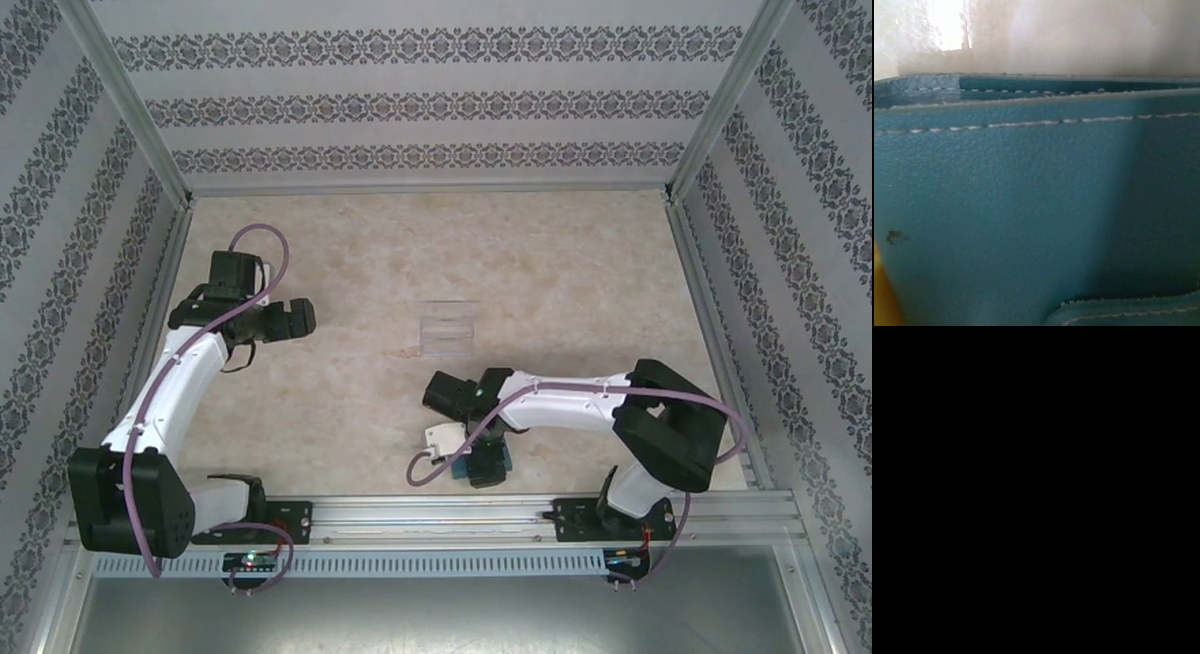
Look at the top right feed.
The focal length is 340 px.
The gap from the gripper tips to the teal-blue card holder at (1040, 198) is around 4 cm.
